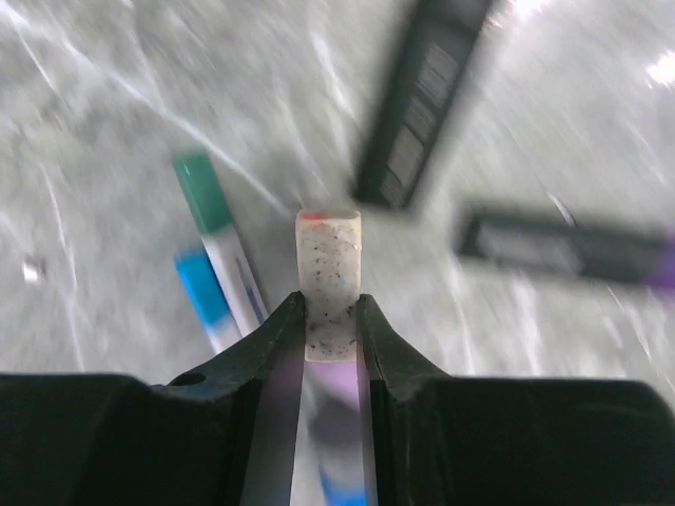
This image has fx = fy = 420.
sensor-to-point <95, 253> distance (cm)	16
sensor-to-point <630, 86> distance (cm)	14
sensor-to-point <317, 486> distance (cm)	23
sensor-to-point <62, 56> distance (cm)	13
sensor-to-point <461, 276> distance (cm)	17
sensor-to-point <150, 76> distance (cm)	13
